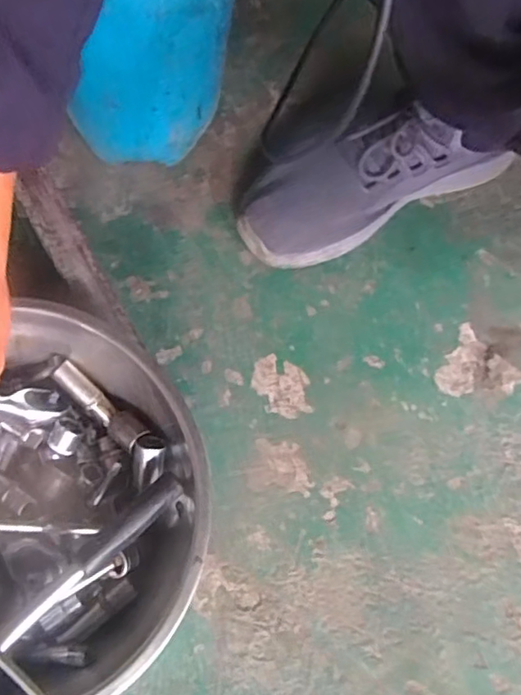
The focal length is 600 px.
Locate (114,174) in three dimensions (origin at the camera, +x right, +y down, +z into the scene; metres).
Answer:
(-0.131, -0.147, 0.528)

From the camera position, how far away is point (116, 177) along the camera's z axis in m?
0.529

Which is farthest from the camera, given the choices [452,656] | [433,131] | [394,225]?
[394,225]

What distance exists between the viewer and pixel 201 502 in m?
0.373

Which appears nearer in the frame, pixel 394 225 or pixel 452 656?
pixel 452 656

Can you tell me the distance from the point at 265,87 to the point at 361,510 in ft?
1.306

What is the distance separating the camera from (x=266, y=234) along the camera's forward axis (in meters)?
0.507

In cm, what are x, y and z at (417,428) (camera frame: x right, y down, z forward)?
(11.9, 6.7, 50.0)

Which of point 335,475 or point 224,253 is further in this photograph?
point 224,253

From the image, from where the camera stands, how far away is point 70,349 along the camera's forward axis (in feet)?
1.397

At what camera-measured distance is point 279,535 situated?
446mm

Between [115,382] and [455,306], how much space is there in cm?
29.6

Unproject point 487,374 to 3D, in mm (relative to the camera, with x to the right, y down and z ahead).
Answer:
(178, 27, 525)

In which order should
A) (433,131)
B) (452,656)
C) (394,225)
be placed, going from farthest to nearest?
(394,225) > (433,131) > (452,656)

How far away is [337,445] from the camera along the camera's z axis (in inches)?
18.98

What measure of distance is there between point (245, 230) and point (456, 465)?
251mm

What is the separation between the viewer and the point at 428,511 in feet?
1.557

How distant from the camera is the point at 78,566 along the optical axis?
351 millimetres

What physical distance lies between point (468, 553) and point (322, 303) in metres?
0.225

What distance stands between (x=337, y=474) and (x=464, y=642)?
0.146 meters

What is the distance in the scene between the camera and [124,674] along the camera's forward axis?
32.9cm

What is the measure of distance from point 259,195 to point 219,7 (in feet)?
0.453

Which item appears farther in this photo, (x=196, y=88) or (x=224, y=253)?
(x=224, y=253)
